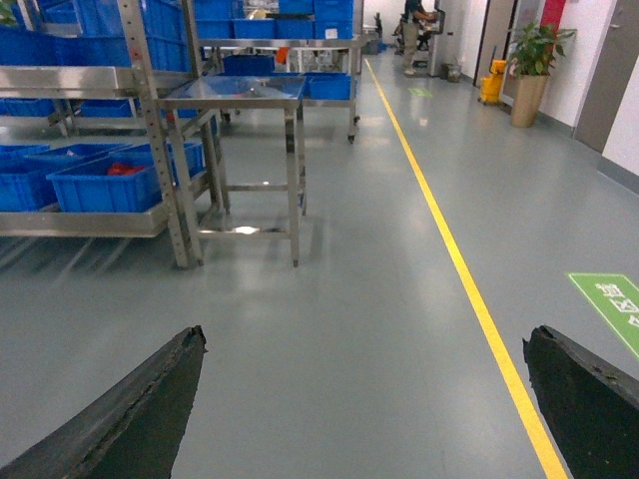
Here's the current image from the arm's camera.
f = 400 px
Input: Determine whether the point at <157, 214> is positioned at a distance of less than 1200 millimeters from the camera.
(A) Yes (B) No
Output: B
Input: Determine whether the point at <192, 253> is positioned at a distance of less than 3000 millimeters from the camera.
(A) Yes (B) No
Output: A
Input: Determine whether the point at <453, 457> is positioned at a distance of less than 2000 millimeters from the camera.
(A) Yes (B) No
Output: A
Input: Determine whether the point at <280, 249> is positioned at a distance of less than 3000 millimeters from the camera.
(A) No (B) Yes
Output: B
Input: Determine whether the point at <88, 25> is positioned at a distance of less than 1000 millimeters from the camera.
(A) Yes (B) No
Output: B
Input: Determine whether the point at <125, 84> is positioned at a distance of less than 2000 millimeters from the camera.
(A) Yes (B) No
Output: A
